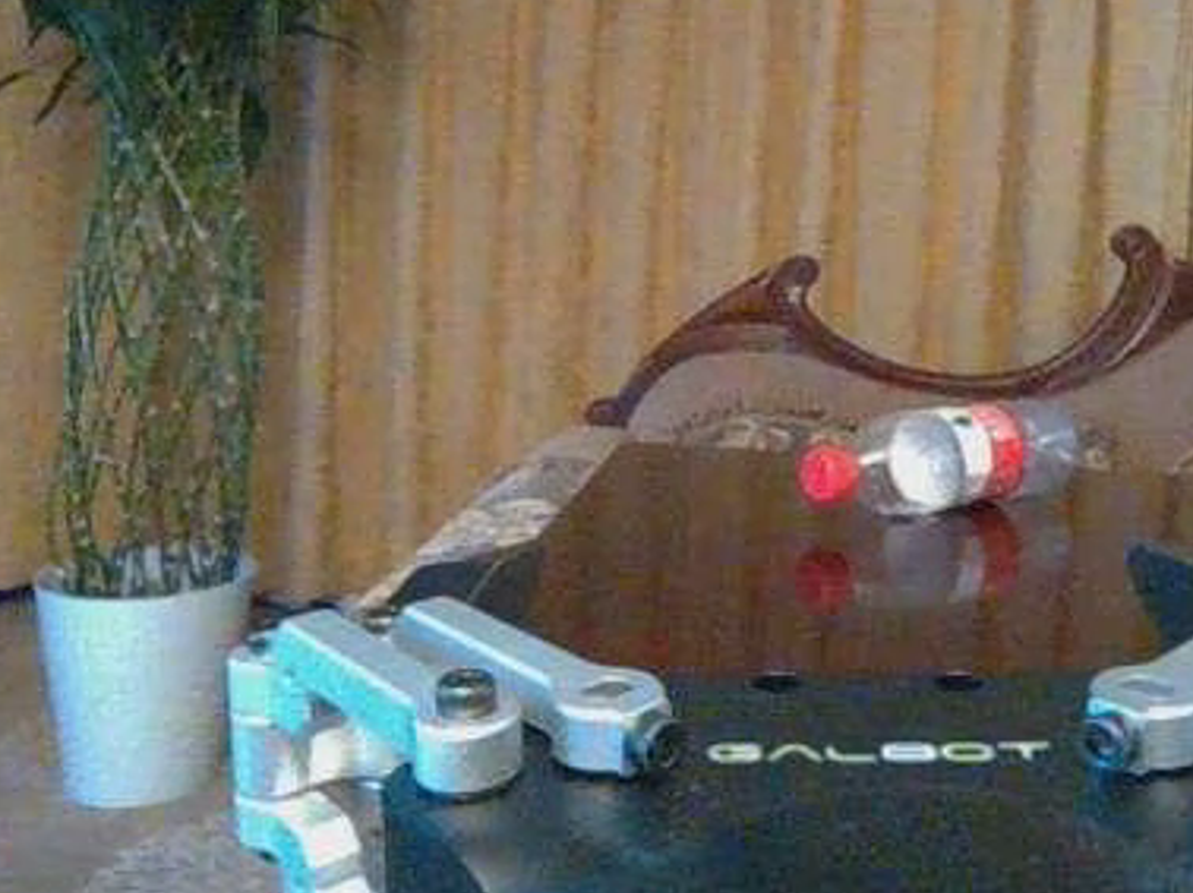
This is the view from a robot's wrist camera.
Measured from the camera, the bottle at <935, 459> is 30 in away.
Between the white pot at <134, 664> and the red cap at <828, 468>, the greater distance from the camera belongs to the white pot.
